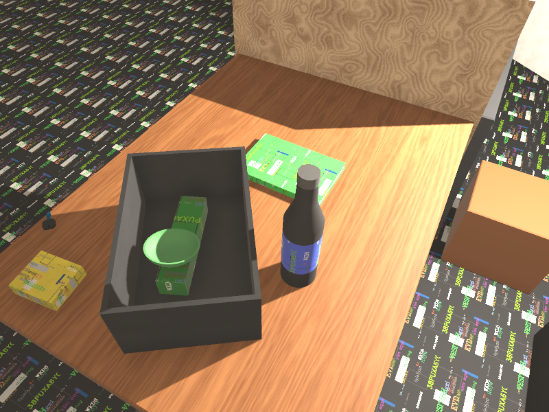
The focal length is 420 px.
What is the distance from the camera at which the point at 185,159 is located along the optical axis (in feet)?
2.39

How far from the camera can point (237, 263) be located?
709 mm

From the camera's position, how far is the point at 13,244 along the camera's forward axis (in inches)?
28.73

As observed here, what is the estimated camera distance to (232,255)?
2.363 feet

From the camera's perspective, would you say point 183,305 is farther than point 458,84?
No

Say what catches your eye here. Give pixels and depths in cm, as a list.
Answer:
- box (48, 280): 65.3 cm
- bottle (302, 230): 57.6 cm
- bowl (171, 247): 67.5 cm
- key (49, 222): 75.9 cm

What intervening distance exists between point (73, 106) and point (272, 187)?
2119mm

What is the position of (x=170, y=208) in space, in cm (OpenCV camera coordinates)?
(-19.6, 0.5, 78.8)

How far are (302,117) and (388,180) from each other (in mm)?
267

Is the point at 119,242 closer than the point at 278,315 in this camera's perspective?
Yes

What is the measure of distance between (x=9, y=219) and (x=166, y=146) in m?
1.41

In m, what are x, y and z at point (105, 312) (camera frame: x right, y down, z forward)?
(-0.209, 0.131, 0.518)

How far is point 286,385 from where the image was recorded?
1.902ft

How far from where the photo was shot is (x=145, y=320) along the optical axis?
540mm

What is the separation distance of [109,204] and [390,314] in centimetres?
54.4

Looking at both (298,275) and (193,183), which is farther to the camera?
(193,183)

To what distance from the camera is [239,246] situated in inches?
28.82

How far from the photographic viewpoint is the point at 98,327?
632mm
